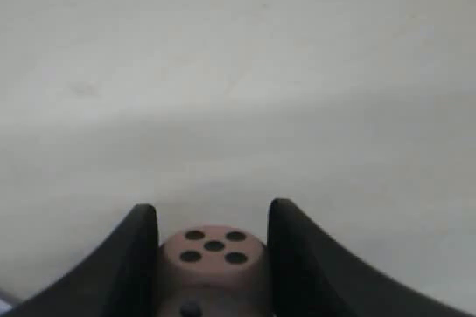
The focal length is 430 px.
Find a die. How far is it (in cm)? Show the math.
Position in the image: (213, 292)
Opposite edges: (155, 292), (270, 292)
Span in the image = 270 − 155 = 115 px
True span ≈ 2.8 cm
Depth = focal length × true span / span in the image = 430 × 2.8 / 115 = 10.5 cm
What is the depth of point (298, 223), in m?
0.10
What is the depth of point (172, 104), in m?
0.20
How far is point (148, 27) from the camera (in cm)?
19.5
